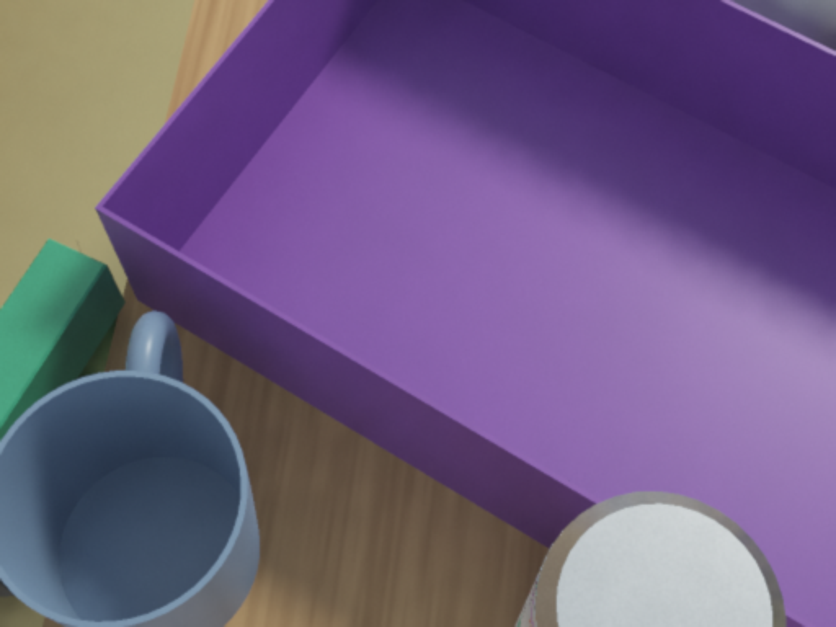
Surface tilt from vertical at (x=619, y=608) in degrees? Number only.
90
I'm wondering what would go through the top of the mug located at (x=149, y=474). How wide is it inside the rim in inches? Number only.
2.7
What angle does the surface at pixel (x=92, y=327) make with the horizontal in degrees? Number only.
90
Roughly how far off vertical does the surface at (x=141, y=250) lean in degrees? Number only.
0
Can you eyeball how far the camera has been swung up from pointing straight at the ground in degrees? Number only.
24
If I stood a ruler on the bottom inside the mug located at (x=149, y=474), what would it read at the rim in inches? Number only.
2.5
